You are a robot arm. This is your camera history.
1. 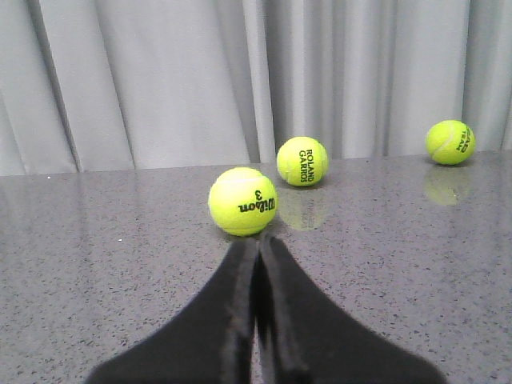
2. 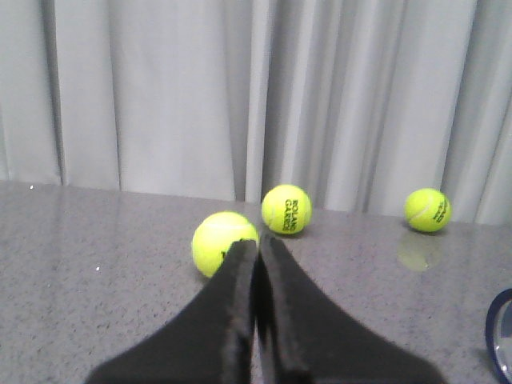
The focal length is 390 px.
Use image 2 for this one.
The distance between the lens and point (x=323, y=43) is 627 mm.
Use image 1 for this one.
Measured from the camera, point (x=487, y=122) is 632 mm away.
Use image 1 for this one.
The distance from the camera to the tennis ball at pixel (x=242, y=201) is 366 mm.
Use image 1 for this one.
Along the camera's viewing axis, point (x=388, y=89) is 654 mm out.
